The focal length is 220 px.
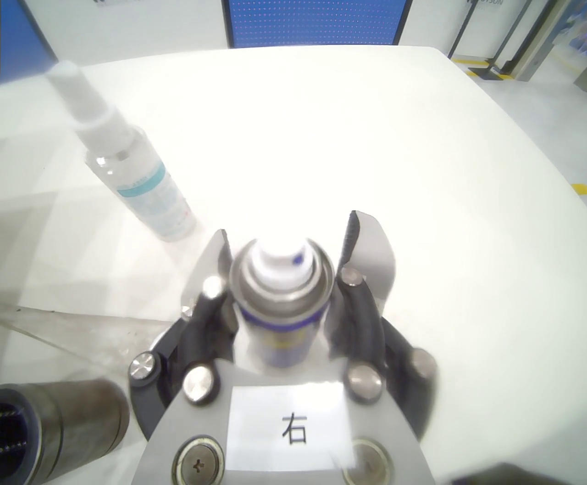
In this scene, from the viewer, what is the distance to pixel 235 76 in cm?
33.9

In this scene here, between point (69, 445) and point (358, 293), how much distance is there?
15.7 cm

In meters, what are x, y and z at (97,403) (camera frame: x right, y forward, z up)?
(-0.113, 0.121, -0.099)

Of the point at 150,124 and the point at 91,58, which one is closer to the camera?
the point at 150,124

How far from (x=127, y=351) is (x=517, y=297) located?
1.094 ft

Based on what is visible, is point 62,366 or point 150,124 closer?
point 62,366

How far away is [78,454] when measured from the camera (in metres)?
0.099

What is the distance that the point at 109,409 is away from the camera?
0.126 meters

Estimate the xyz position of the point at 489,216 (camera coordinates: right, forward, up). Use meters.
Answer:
(0.221, 0.230, 0.021)

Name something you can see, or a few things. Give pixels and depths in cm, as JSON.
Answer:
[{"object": "table", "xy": [321, 137], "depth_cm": 27.8}, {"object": "white bottle", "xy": [136, 183], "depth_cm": 13.9}]

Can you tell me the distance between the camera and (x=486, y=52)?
82.70 inches

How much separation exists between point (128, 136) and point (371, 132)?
0.272 m

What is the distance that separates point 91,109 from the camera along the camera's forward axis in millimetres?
105

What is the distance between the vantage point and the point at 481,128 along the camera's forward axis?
306 mm

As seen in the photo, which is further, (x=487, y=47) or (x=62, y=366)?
(x=487, y=47)

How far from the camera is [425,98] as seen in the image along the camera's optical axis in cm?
33.3

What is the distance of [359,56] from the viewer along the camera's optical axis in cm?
39.0

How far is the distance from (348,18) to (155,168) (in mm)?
2501
